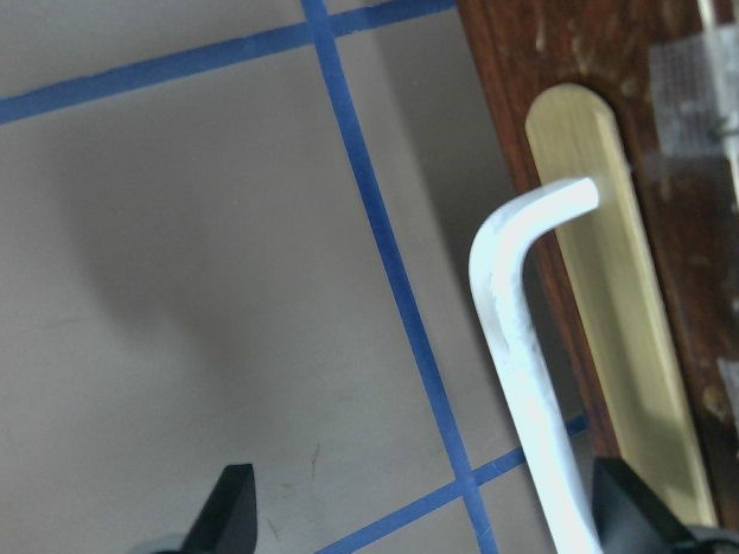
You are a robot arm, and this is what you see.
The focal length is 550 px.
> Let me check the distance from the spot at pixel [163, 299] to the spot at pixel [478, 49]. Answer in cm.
Looks like 16.6 centimeters.
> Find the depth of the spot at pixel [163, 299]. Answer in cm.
The spot at pixel [163, 299] sits about 24.3 centimeters away.
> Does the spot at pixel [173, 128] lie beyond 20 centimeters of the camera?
yes
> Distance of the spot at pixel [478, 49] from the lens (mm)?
About 165 millimeters from the camera.
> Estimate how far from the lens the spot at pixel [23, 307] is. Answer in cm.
Depth: 22.7 centimeters.
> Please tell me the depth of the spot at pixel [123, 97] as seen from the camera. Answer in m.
I'd estimate 0.231 meters.
